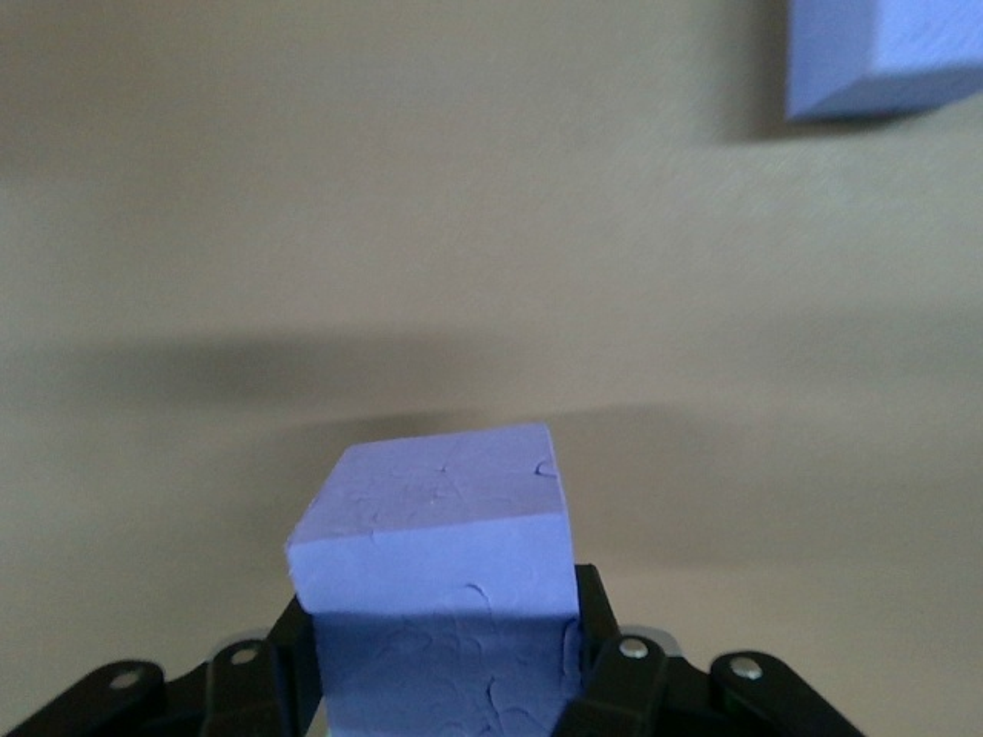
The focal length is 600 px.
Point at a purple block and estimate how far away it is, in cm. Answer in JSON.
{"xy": [432, 551], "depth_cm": 11.7}
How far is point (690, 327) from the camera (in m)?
0.247
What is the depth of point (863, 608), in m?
0.264
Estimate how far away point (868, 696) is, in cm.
27.2
